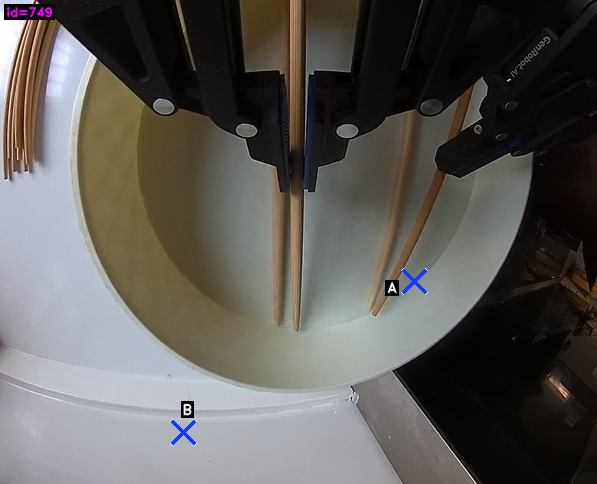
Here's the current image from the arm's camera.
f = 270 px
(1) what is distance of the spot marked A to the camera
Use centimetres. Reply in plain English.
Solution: Roughly 22.2 cm from the viewpoint.
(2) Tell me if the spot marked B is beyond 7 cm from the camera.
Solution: yes
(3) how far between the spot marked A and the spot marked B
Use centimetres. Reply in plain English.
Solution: Somewhere around 25.6 cm.
